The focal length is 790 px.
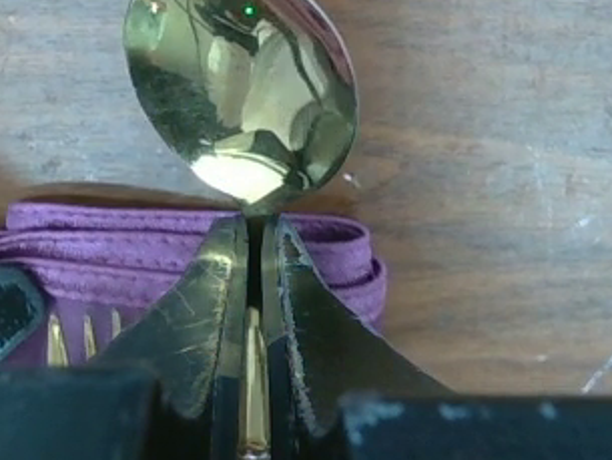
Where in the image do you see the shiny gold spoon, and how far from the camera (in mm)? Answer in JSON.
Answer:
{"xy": [243, 79], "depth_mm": 120}

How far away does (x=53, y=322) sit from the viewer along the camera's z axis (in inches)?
6.14

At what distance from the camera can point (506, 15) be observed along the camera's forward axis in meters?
0.141

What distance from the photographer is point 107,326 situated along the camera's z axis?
0.513 feet

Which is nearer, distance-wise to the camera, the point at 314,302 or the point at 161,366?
the point at 161,366

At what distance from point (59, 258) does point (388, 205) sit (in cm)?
6.5

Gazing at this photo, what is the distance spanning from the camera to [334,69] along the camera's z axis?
11.9 centimetres

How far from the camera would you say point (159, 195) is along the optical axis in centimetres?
15.8

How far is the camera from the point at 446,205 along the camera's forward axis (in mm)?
156

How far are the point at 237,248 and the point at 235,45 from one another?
33 millimetres

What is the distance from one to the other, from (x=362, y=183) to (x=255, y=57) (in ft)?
0.148

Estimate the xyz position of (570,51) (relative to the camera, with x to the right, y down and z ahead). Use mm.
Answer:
(48, -33, 143)

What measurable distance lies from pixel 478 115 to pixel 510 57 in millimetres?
12

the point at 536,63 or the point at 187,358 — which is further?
the point at 536,63

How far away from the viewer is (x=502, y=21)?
0.464 feet

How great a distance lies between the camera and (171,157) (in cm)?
15.5

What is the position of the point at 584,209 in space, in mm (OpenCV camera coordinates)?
(54, -4, 155)

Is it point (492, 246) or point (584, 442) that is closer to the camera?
point (584, 442)
